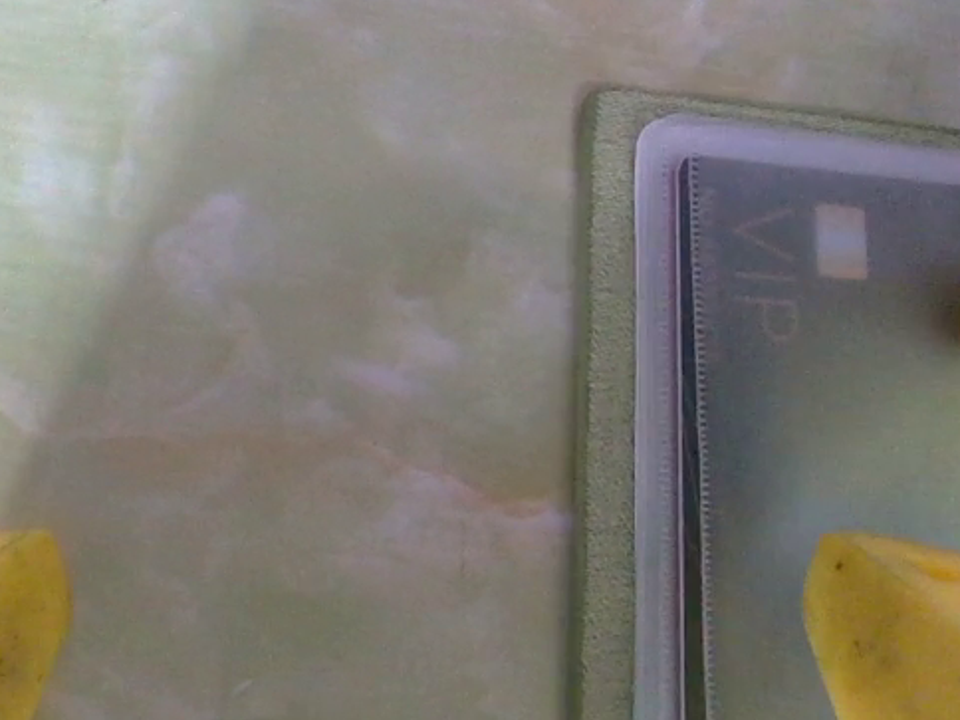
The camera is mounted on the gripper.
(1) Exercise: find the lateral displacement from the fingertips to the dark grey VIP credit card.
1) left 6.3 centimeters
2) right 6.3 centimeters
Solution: 2)
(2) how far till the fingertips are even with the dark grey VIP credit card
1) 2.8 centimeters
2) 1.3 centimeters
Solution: 1)
